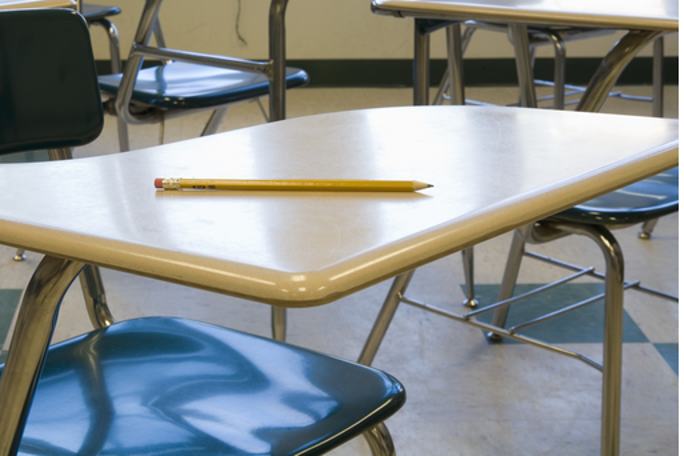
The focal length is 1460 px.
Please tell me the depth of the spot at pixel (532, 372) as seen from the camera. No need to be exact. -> 2.2 meters
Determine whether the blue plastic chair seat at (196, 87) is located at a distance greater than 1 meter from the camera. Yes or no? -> yes
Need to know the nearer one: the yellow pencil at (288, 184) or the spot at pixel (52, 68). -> the yellow pencil at (288, 184)
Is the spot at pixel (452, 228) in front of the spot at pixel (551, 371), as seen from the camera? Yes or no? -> yes
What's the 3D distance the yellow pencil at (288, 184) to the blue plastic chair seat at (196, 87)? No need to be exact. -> 1.6 meters
